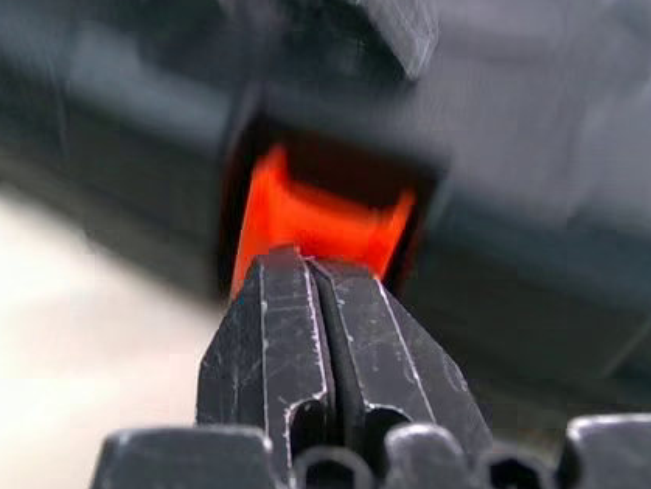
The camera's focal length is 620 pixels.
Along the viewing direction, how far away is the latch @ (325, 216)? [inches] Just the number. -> 4.1
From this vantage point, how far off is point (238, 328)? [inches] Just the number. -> 2.8
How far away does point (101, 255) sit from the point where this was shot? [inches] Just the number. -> 6.1
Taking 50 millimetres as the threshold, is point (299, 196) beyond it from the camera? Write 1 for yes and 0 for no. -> 1
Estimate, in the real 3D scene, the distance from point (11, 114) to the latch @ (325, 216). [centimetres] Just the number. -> 7.5
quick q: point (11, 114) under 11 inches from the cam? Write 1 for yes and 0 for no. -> 1
